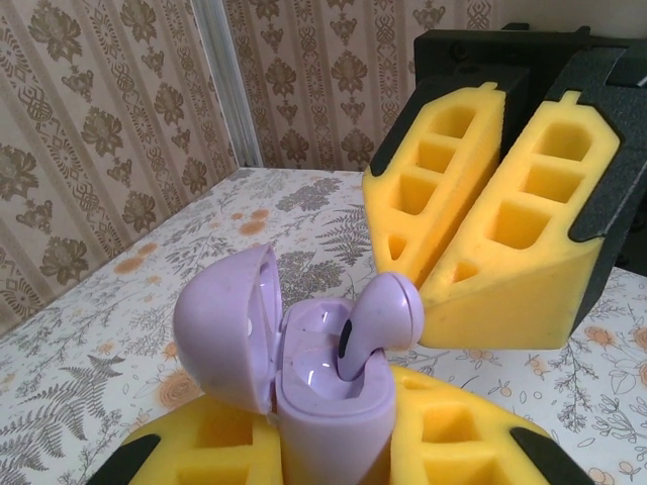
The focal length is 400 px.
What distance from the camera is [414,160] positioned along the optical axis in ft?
0.340

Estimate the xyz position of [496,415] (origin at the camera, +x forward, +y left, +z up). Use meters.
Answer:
(0.071, -0.031, -0.031)

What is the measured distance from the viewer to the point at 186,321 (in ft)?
0.215

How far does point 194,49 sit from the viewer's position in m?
0.724

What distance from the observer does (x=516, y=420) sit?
6.9 centimetres

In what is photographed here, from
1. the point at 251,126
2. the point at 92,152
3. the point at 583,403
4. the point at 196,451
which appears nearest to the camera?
the point at 196,451

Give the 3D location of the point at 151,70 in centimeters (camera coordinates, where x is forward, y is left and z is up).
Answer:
(64.9, 29.2, 28.7)

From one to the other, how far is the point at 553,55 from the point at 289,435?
0.371ft

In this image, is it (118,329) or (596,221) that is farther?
(118,329)

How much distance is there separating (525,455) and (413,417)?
1.8 centimetres

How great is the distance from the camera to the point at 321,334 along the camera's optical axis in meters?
0.080

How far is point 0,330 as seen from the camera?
49.2 centimetres

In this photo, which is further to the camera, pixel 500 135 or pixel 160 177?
pixel 160 177

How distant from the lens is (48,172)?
52.5 cm

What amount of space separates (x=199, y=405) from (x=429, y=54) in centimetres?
12.3

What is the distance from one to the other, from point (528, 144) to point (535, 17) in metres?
0.057

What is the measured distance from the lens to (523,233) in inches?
3.39

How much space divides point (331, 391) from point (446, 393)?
0.077 ft

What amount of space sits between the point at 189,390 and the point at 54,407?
0.130m

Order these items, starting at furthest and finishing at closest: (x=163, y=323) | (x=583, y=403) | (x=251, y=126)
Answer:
(x=251, y=126) → (x=163, y=323) → (x=583, y=403)

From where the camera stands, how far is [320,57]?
27.27 inches

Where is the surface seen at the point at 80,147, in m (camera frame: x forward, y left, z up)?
(0.559, 0.354, 0.138)

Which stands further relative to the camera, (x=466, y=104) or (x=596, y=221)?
(x=466, y=104)
